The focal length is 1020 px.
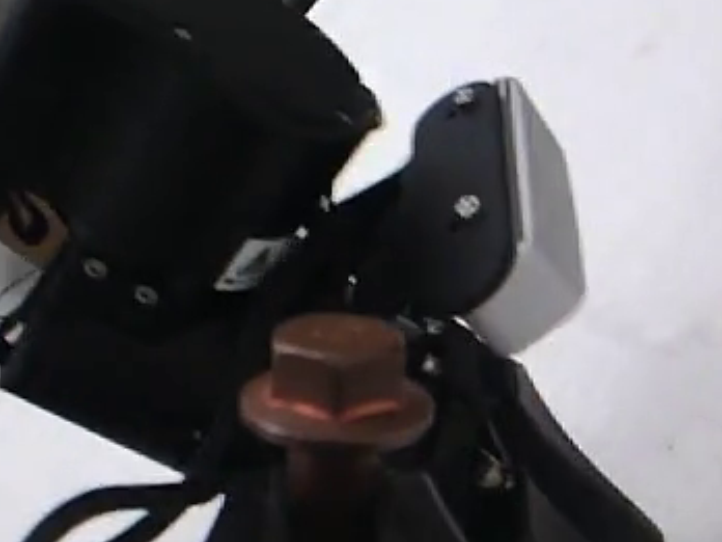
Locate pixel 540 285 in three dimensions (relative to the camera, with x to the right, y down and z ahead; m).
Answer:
(0.037, 0.003, 0.211)

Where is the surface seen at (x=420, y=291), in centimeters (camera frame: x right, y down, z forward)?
(1.3, 0.4, 21.7)

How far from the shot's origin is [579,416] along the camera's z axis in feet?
1.295

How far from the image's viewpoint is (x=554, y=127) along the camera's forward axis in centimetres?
50.1

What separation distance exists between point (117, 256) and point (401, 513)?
0.369 ft

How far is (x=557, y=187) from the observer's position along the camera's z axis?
226 millimetres

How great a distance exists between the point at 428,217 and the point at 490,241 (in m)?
0.023

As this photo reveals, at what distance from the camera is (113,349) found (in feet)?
0.721

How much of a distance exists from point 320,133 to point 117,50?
4.0 centimetres

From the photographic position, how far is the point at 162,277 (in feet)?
0.676

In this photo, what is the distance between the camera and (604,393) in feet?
1.296

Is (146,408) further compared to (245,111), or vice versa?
(146,408)

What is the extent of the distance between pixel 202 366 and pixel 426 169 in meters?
0.068

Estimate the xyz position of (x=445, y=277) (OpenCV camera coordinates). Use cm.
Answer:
(1.8, 0.1, 21.4)

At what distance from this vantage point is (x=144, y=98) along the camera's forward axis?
18.4 cm

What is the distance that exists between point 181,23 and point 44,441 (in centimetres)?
47.5

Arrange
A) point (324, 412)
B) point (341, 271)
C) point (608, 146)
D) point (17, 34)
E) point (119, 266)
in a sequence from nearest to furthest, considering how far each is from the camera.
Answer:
point (324, 412) → point (17, 34) → point (119, 266) → point (341, 271) → point (608, 146)

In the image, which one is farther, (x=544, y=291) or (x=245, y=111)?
(x=544, y=291)

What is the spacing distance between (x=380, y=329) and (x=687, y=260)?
0.327 m

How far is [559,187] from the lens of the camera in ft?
0.746

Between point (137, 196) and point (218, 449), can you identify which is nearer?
point (137, 196)

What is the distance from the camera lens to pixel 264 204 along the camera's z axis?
19.9 cm

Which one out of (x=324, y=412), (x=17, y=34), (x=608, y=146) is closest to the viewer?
(x=324, y=412)
